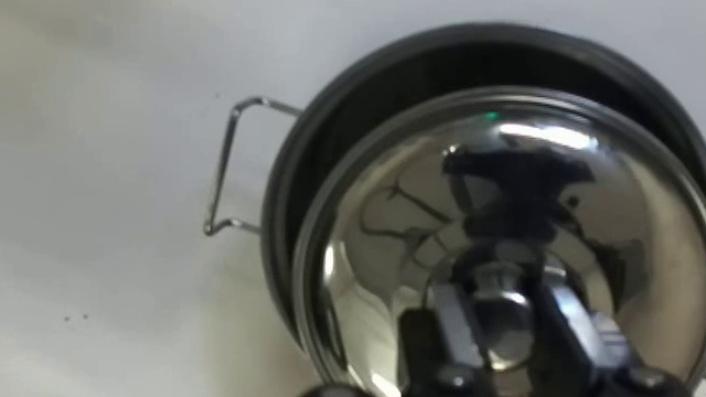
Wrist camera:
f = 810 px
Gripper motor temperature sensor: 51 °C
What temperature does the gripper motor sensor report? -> The gripper motor sensor reports 51 °C.
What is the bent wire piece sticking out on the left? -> A handle
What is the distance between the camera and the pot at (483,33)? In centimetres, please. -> 18.4 cm
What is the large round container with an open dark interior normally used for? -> Cooking food
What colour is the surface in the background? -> The surface is a whitish grey.
